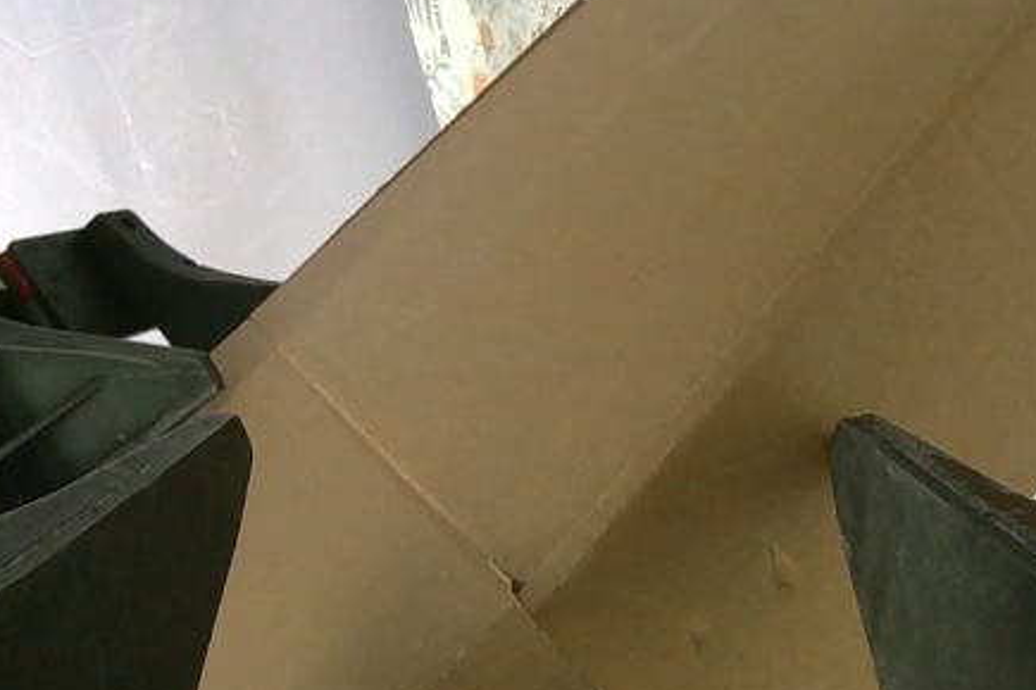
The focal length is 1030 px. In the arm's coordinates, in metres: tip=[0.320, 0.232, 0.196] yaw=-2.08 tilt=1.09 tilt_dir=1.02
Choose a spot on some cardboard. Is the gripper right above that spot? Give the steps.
Cardboard: pixel (851, 179)
Where the gripper would land: (626, 385)
Offset right in the image ≈ -0.006 m, ignoring height (the point only appears right of the landing spot because of the viewpoint)
Offset up in the image ≈ 0.017 m
Image right, in the arm's axes = (cos(yaw), sin(yaw)) = (cos(-2.08), sin(-2.08)) = (-0.487, -0.873)
Image up, in the arm's axes = (-sin(yaw), cos(yaw)) = (0.873, -0.487)
Move = offset right · image right + offset up · image up = -0.006 · (-0.487, -0.873) + 0.017 · (0.873, -0.487) = (0.018, -0.003) m
Goal = tip + move = (0.320, 0.232) + (0.018, -0.003) = (0.338, 0.229) m
Distance to move = √(0.018² + (-0.003)²) = 0.018 m
Lined up (within 0.02 m)? 0.018 < 0.02, so yes
